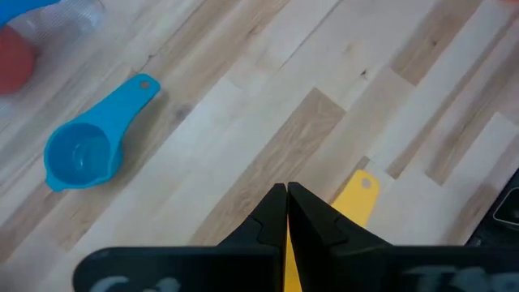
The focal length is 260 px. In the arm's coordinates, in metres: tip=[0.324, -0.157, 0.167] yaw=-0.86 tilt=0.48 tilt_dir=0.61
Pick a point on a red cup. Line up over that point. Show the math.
Red cup: pixel (17, 53)
Spot straight below the gripper: (263, 188)
Gap right in the image ≈ -0.253 m
Gap up in the image ≈ 0.137 m
Image right, in the arm's axes = (cos(yaw), sin(yaw)) = (cos(-0.86), sin(-0.86)) = (0.652, -0.758)
Image up, in the arm's axes = (-sin(yaw), cos(yaw)) = (0.758, 0.652)
Move = gap right × image right + gap up × image up = -0.253 × (0.652, -0.758) + 0.137 × (0.758, 0.652) = (-0.061, 0.281) m
Target = tip + move = (0.324, -0.157) + (-0.061, 0.281) = (0.263, 0.124) m
Length of the move = √((-0.061)² + 0.281²) = 0.288 m
Lined up to begin with (within 0.02 m)? 0.288 ≥ 0.02, so no
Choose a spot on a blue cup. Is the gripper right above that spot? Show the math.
Blue cup: pixel (83, 147)
Spot straight below the gripper: (263, 188)
Gap right in the image ≈ -0.189 m
Gap up in the image ≈ 0.043 m
Image right, in the arm's axes = (cos(yaw), sin(yaw)) = (cos(-0.86), sin(-0.86)) = (0.652, -0.758)
Image up, in the arm's axes = (-sin(yaw), cos(yaw)) = (0.758, 0.652)
Move = gap right × image right + gap up × image up = -0.189 × (0.652, -0.758) + 0.043 × (0.758, 0.652) = (-0.091, 0.171) m
Target = tip + move = (0.324, -0.157) + (-0.091, 0.171) = (0.233, 0.014) m
Length of the move = √((-0.091)² + 0.171²) = 0.194 m
Lined up (within 0.02 m)? 0.194 ≥ 0.02, so no
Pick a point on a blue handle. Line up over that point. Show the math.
Blue handle: pixel (112, 113)
Spot straight below the gripper: (263, 188)
Gap right in the image ≈ -0.151 m
Gap up in the image ≈ 0.073 m
Image right, in the arm's axes = (cos(yaw), sin(yaw)) = (cos(-0.86), sin(-0.86)) = (0.652, -0.758)
Image up, in the arm's axes = (-sin(yaw), cos(yaw)) = (0.758, 0.652)
Move = gap right × image right + gap up × image up = -0.151 × (0.652, -0.758) + 0.073 × (0.758, 0.652) = (-0.043, 0.162) m
Target = tip + move = (0.324, -0.157) + (-0.043, 0.162) = (0.281, 0.005) m
Length of the move = √((-0.043)² + 0.162²) = 0.168 m
Lined up to begin with (within 0.02 m)? 0.168 ≥ 0.02, so no
